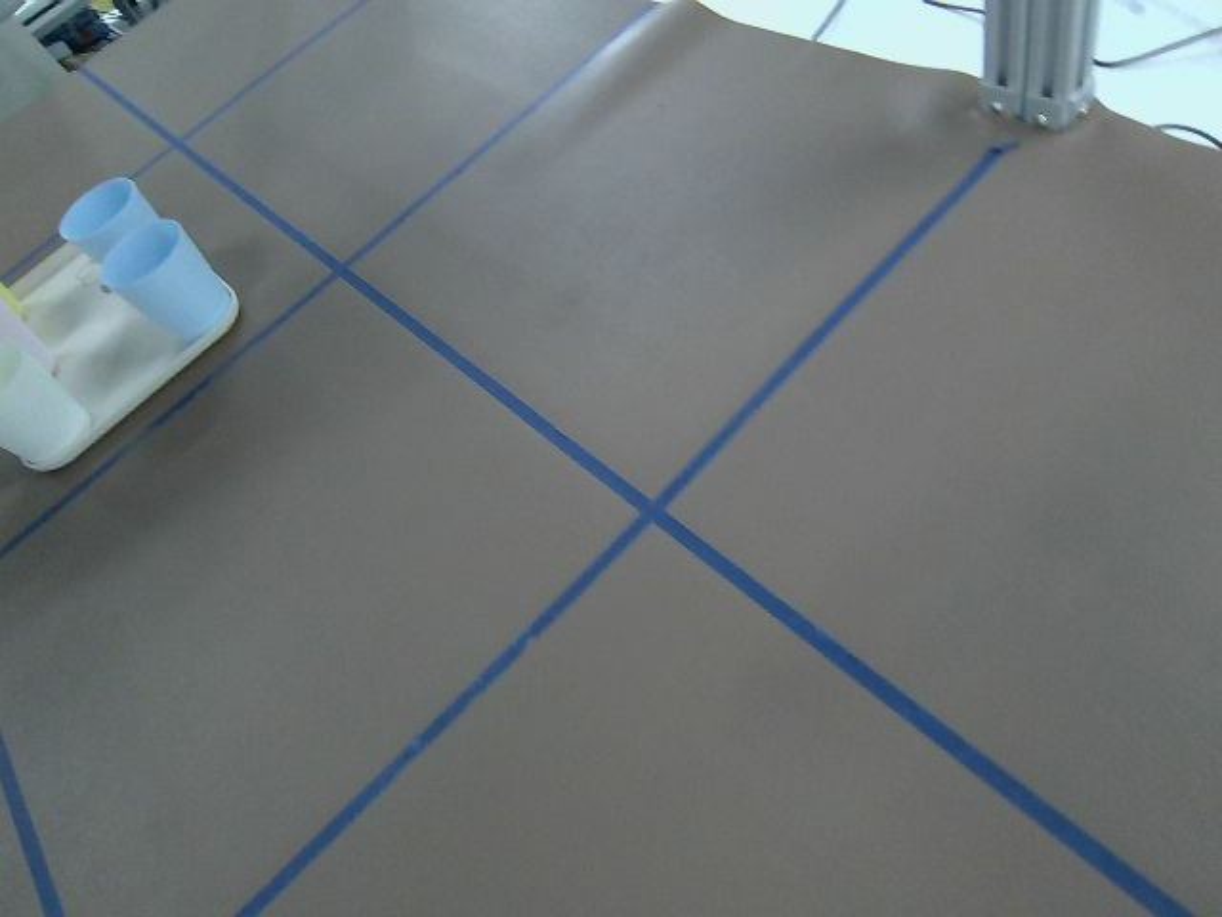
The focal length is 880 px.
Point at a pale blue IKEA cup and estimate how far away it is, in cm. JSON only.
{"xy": [155, 268], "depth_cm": 74.0}
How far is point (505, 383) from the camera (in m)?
0.622
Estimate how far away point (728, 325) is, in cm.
58.6
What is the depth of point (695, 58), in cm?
77.3
